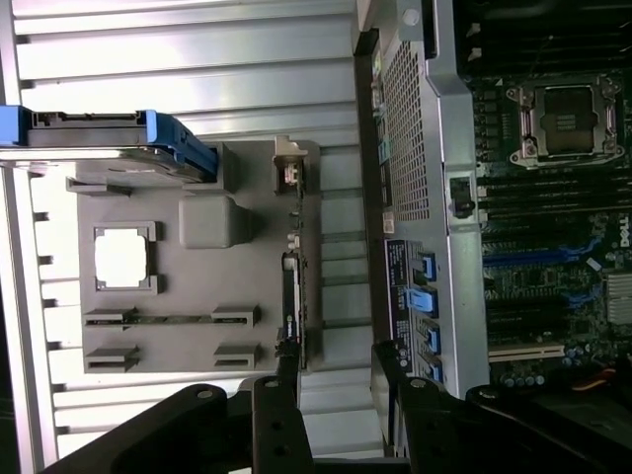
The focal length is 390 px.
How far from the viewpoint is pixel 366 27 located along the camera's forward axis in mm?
291

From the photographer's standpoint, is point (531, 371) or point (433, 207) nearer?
point (433, 207)

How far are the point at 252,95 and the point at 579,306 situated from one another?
34.8 centimetres

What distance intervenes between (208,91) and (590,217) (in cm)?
35.8

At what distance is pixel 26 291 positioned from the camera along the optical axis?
35.4 centimetres

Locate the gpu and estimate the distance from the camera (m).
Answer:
(291,297), 0.277 m

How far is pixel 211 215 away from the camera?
21.0 centimetres

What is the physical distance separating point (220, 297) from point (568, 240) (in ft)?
1.027

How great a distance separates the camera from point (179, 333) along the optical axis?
0.351 m

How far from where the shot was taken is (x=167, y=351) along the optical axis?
352mm

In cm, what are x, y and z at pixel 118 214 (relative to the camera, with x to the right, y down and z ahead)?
(-17.6, -2.4, 34.6)

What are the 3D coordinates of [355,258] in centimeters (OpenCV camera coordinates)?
(3.8, 1.5, 35.7)

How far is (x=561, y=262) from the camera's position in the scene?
34.0 centimetres

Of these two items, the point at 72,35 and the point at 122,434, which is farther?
the point at 72,35

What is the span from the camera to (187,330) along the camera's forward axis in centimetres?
35.1

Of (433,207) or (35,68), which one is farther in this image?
(35,68)

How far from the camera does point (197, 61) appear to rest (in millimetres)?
350

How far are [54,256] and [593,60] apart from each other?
51.1 centimetres
